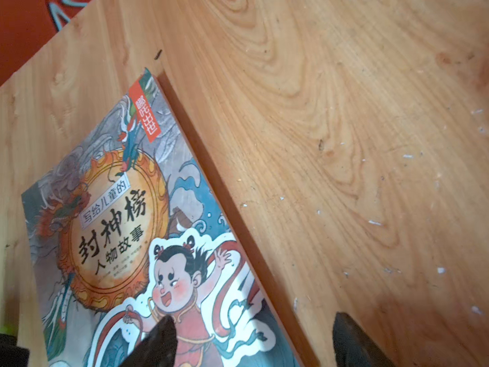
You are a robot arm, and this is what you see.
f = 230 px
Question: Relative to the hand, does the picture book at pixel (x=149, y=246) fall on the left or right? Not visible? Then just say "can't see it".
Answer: Left.

